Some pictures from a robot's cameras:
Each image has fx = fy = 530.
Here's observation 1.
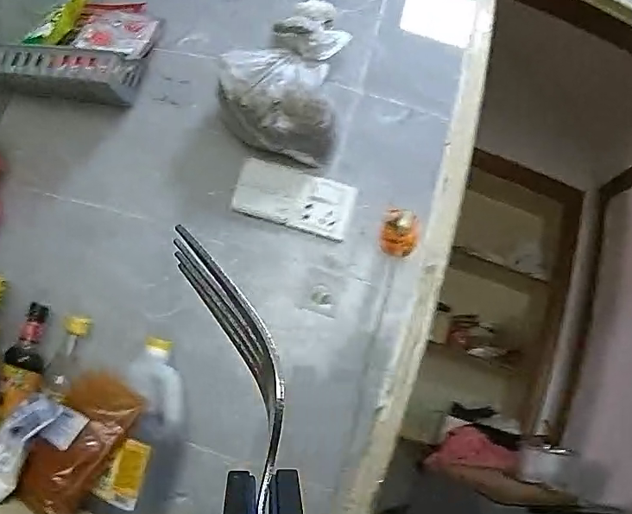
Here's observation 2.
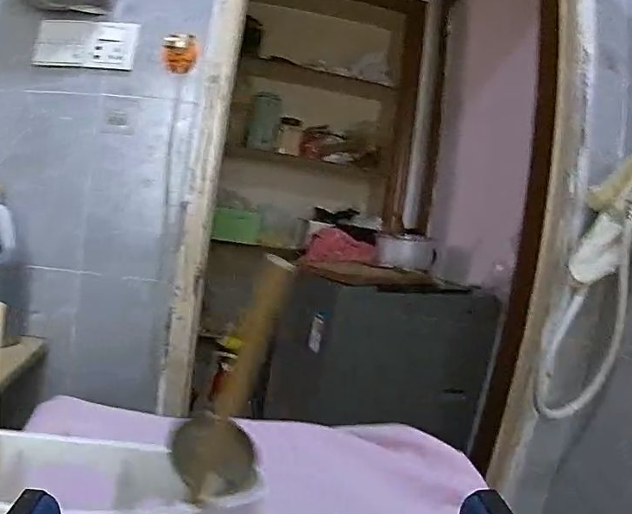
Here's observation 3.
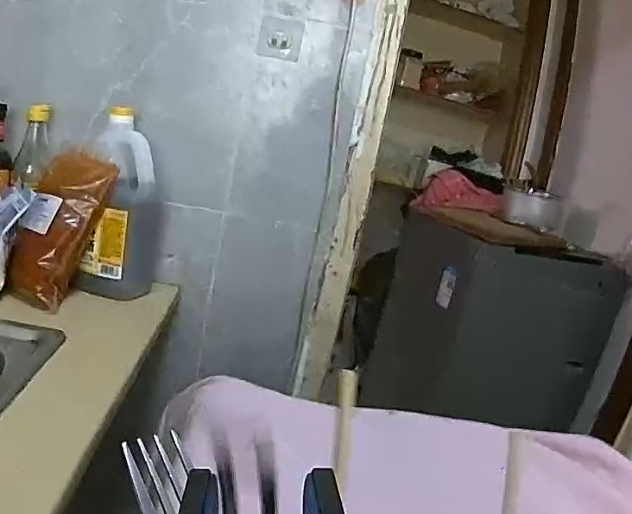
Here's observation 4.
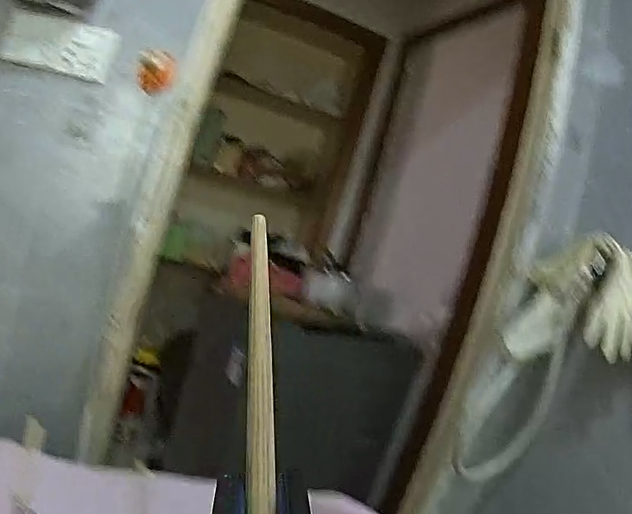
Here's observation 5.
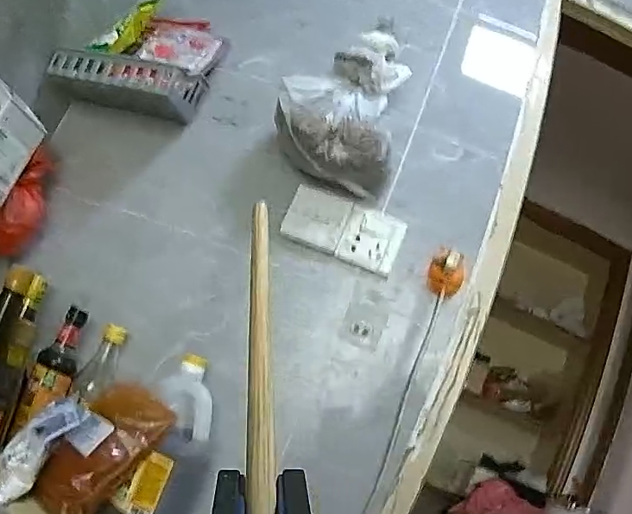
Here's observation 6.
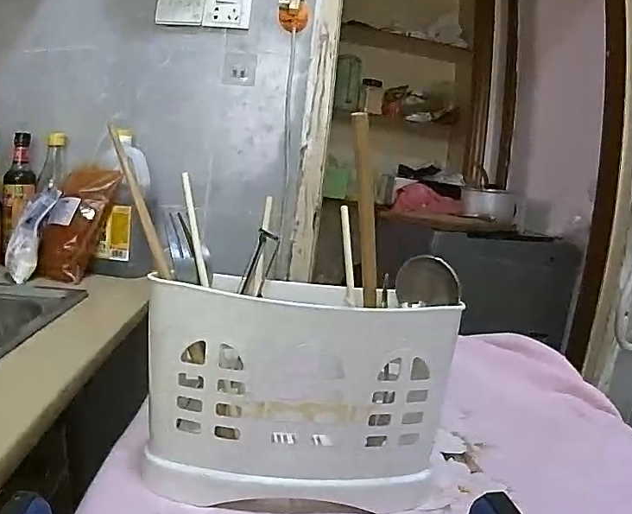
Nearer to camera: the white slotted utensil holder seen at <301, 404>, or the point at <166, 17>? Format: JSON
{"answer": "white slotted utensil holder seen at <301, 404>"}

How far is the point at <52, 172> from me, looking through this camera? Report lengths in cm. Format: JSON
{"answer_cm": 86.8}

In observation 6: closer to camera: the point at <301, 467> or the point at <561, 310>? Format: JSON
{"answer": "point at <301, 467>"}

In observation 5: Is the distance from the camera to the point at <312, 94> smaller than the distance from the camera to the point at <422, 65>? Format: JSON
{"answer": true}

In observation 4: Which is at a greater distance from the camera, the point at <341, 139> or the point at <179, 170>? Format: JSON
{"answer": "point at <341, 139>"}

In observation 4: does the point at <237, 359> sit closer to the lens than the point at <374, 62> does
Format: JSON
{"answer": true}

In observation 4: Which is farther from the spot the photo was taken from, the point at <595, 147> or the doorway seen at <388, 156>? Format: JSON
{"answer": "doorway seen at <388, 156>"}

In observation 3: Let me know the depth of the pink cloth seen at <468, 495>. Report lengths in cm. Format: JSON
{"answer_cm": 40.0}

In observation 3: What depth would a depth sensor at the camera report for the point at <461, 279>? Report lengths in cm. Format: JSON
{"answer_cm": 120.1}

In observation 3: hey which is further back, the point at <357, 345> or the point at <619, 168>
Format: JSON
{"answer": "point at <357, 345>"}

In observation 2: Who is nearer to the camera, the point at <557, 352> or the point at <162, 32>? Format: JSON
{"answer": "point at <162, 32>"}

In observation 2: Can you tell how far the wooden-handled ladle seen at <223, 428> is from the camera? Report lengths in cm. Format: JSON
{"answer_cm": 21.8}

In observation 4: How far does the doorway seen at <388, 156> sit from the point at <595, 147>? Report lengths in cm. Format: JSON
{"answer_cm": 103.2}

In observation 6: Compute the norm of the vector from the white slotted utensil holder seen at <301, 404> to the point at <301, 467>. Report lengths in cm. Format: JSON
{"answer_cm": 3.9}

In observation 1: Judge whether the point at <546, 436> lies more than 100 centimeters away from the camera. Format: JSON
{"answer": true}

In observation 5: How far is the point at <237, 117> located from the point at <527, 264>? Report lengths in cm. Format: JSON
{"answer_cm": 167.1}

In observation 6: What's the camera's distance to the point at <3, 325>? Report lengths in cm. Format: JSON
{"answer_cm": 65.0}

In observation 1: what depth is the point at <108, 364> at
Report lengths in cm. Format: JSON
{"answer_cm": 70.9}

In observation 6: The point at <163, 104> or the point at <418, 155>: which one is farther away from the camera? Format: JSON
{"answer": "point at <418, 155>"}

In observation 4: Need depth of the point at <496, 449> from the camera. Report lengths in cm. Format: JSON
{"answer_cm": 105.1}

